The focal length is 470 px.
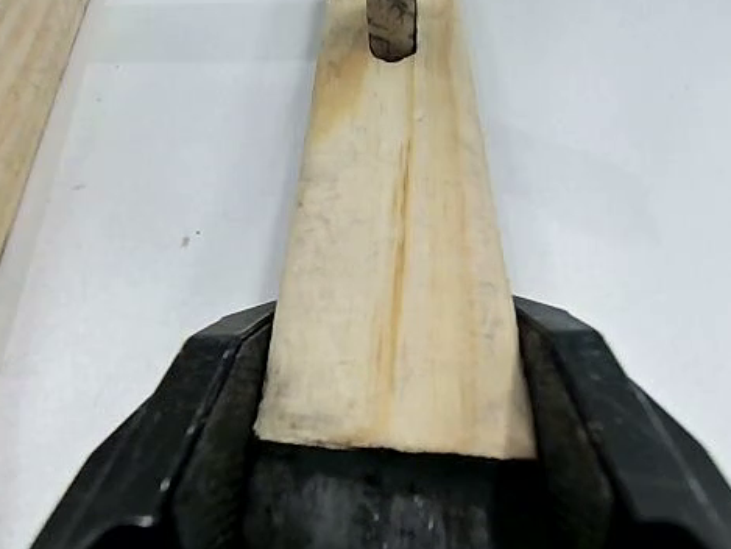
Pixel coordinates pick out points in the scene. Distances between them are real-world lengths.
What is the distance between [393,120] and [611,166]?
0.231 ft

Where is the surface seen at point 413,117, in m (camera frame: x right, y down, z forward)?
(0.011, -0.035, 0.105)

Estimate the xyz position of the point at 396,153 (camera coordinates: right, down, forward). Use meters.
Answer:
(0.007, -0.026, 0.101)

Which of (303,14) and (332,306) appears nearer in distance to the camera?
(332,306)

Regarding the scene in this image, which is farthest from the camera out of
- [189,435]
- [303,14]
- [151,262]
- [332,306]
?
[303,14]

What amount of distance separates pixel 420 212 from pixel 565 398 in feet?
0.145

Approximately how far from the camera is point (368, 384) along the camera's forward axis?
7.5 centimetres

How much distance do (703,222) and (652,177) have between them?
0.019 m

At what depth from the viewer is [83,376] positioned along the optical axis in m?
0.103

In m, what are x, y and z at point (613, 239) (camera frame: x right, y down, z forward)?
(0.064, -0.009, 0.117)

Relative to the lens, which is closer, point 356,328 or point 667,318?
point 356,328

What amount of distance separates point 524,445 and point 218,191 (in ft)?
0.334

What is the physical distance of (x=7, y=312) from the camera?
0.113 m

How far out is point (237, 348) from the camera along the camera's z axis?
0.074 m

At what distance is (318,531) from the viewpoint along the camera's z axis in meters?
0.073

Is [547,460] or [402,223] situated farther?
[402,223]

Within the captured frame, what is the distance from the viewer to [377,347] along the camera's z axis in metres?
0.078

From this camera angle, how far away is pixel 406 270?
86 mm

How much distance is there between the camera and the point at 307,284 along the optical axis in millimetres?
86

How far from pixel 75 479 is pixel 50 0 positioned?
0.558 feet

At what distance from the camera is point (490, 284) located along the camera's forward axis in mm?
83

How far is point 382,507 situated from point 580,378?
3.6 cm

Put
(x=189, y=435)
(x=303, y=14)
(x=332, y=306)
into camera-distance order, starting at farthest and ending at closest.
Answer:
1. (x=303, y=14)
2. (x=332, y=306)
3. (x=189, y=435)
